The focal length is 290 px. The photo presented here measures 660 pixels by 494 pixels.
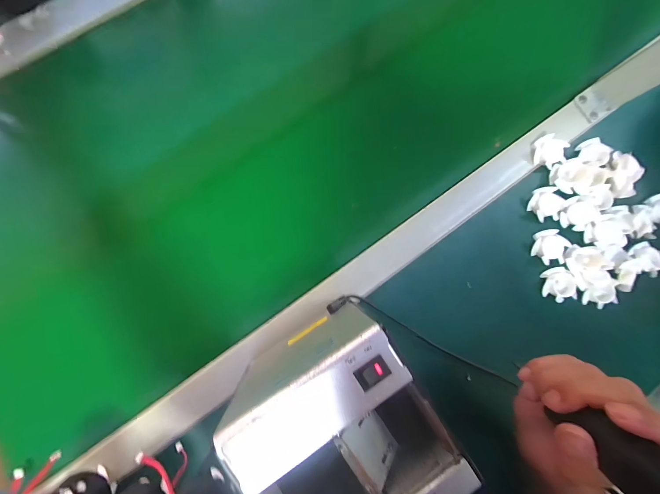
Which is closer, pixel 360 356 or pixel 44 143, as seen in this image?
pixel 360 356

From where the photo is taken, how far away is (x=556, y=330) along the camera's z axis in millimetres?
376

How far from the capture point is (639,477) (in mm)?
167

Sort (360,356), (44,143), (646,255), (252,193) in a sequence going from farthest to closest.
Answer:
(252,193)
(44,143)
(646,255)
(360,356)

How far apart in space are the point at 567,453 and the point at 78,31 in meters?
0.608

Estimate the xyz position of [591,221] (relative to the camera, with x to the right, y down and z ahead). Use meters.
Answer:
(0.305, -0.029, 0.342)

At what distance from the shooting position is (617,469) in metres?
0.175

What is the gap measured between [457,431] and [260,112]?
697 mm

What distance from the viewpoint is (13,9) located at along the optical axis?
12.44 inches

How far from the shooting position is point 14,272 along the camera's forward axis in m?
0.342

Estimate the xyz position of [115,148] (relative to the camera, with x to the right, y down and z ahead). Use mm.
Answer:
(-340, -157, 467)

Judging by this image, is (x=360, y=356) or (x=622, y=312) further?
(x=622, y=312)

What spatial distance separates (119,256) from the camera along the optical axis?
459mm

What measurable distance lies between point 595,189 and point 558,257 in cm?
9.6

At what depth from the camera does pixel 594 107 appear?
37.2cm

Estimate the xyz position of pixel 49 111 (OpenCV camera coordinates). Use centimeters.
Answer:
(-36.6, -17.7, 38.4)

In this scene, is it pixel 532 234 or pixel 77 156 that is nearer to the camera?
pixel 532 234

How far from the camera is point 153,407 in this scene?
30.1 cm

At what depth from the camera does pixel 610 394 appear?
0.195m

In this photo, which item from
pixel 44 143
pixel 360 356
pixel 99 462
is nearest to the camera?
pixel 360 356

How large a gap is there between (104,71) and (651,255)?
743 millimetres

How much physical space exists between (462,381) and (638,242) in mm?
275

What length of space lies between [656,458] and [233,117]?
75.7 cm
